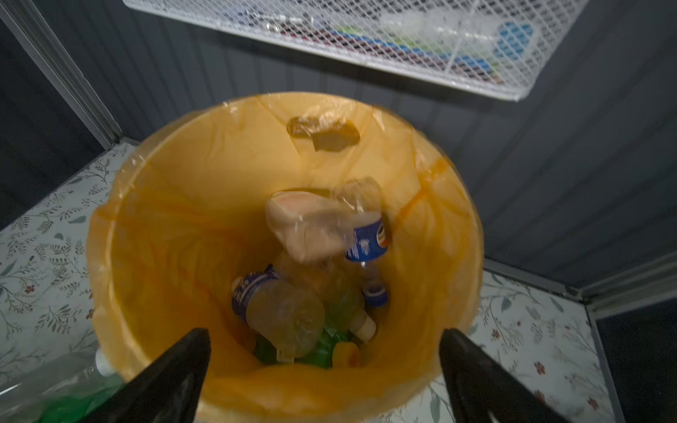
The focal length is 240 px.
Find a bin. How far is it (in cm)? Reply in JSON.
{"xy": [180, 234], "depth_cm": 22.3}
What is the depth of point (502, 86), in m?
0.18
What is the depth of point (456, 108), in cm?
32.0
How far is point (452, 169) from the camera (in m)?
0.20
